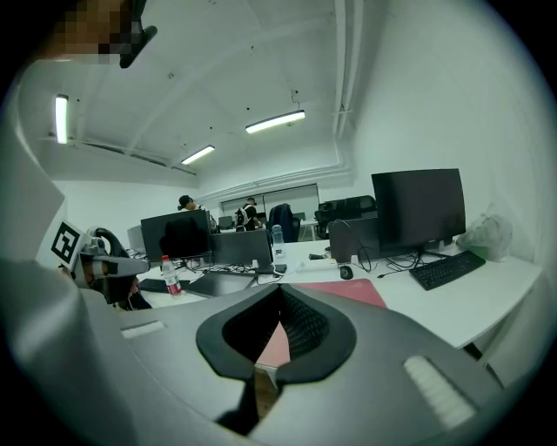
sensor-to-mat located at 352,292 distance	44cm.
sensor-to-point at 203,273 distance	80cm.
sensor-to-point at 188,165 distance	413cm.
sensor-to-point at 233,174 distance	399cm.
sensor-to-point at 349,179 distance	330cm.
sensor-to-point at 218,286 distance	59cm.
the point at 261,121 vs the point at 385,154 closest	The point at 385,154.
